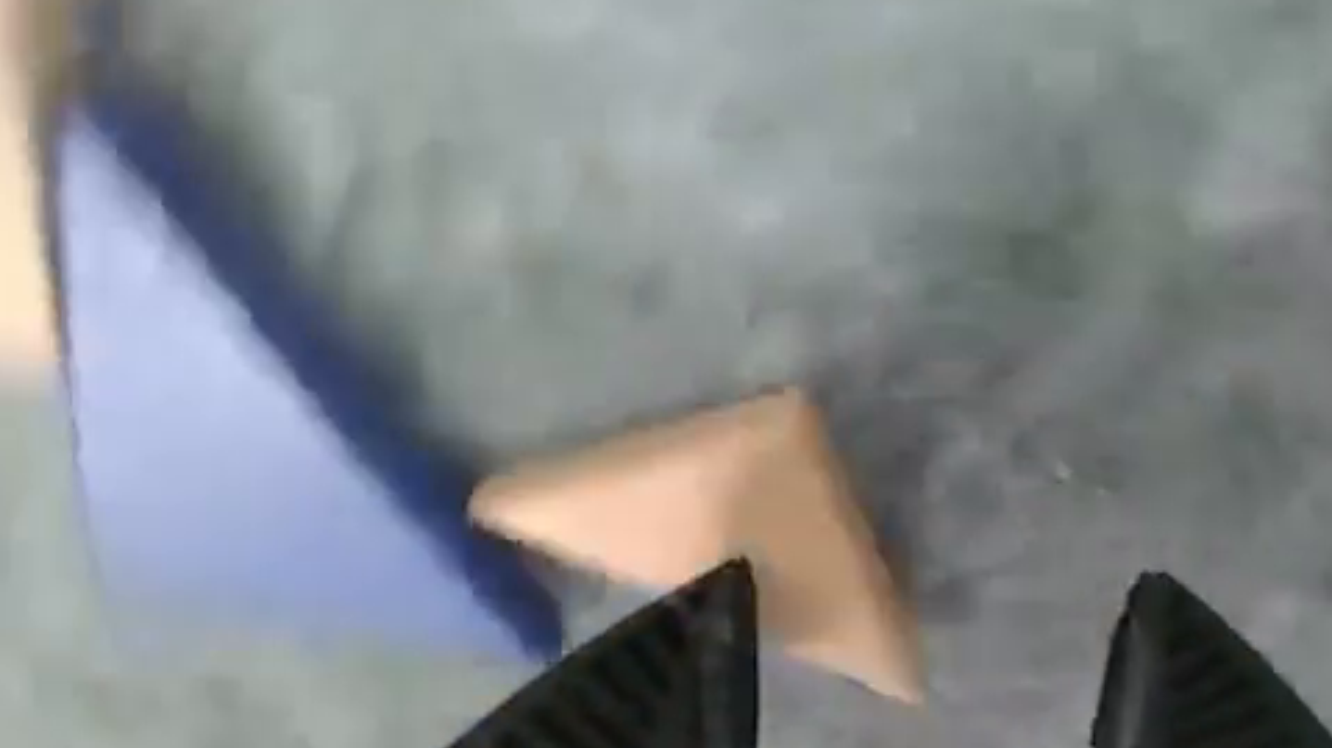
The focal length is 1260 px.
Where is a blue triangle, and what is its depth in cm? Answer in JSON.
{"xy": [257, 482], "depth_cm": 11.7}
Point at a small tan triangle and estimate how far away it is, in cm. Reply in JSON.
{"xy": [652, 504], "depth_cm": 11.6}
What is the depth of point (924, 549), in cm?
12.6
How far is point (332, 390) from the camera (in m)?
0.116
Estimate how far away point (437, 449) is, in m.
0.125
